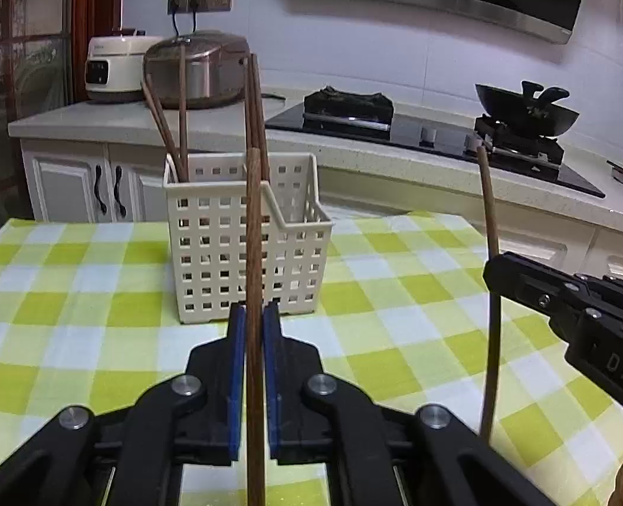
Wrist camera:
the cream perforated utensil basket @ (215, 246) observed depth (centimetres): 30
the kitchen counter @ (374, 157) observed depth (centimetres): 62
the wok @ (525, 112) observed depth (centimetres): 70
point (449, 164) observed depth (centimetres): 62
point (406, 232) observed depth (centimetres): 58
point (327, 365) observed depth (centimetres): 32
